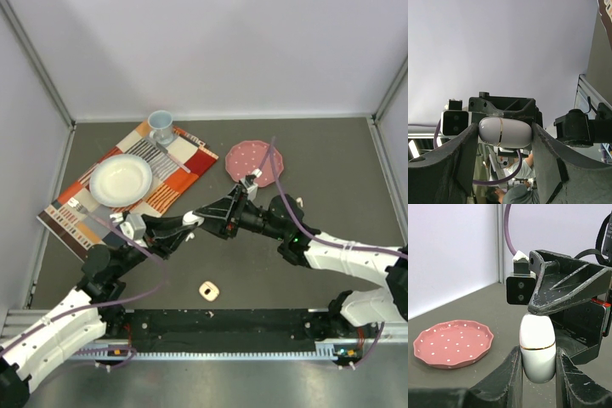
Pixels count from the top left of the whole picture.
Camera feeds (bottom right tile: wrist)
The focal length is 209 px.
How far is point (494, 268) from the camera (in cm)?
97.1
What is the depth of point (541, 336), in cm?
12.4
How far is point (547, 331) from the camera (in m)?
0.13
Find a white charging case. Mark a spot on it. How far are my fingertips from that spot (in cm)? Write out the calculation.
Where the fingertips would meet: pixel (540, 353), depth ≈ 14.9 cm
White charging case: pixel (536, 344), depth ≈ 12.2 cm
Forward = object depth − fingertip depth = 12.2 − 14.9 = -2.7 cm
Right of the fingertips ≈ -0.2 cm
Down from the fingertips ≈ -0.9 cm
Total distance = √(forward² + right² + down²) = √((-2.7)² + (-0.2)² + (-0.9)²) = 2.9 cm
